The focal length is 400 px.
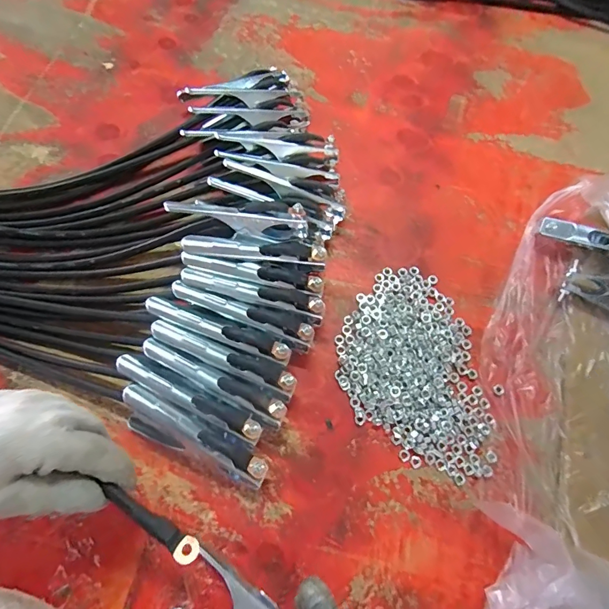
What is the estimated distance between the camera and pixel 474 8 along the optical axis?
580mm

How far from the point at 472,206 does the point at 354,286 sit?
17.7 centimetres

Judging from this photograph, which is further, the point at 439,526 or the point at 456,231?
the point at 456,231

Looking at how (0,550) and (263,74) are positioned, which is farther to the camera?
(263,74)

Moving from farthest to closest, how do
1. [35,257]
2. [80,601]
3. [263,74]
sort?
[263,74] > [35,257] > [80,601]

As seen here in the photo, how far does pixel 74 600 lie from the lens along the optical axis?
0.332m

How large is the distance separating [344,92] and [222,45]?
18.5 cm

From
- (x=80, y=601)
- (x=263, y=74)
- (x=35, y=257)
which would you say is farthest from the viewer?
(x=263, y=74)

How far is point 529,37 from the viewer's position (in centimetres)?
57.4

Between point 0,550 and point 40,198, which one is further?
point 40,198

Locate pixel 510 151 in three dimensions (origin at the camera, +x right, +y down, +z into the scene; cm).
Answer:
(26.0, -19.3, 50.2)

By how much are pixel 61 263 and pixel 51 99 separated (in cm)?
25.2

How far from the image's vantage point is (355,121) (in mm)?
513

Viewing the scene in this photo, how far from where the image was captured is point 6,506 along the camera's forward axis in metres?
0.250

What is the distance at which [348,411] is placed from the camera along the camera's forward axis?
385 millimetres

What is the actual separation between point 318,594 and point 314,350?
0.204 meters

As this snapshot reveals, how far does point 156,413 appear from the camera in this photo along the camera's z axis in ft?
1.105

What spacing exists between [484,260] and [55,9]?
2.200 ft

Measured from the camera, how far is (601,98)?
0.540 m

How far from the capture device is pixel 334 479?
0.369 meters

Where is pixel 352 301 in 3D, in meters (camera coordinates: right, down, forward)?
(0.052, -0.003, 0.427)

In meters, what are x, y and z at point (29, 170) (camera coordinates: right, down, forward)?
(-0.327, -0.159, 0.474)

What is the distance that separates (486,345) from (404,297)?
9.6 cm
